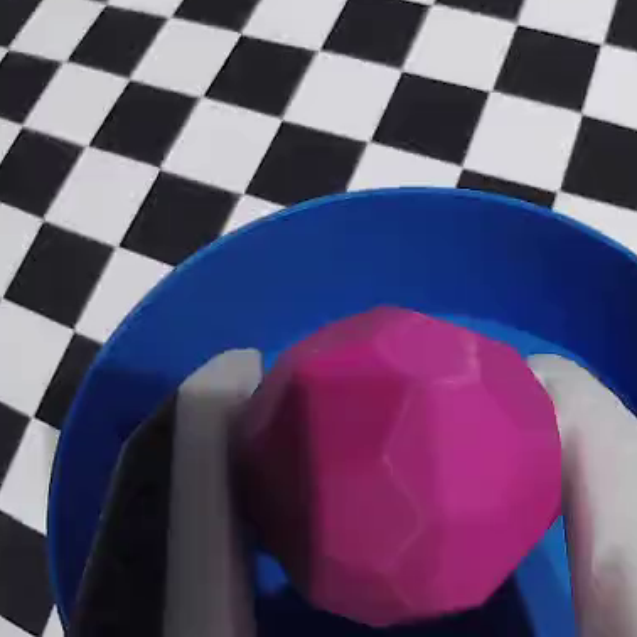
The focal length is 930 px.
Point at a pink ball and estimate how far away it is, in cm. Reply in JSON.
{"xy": [400, 438], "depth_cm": 8.3}
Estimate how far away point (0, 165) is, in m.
0.190
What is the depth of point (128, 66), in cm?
20.4
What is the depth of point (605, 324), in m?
0.150
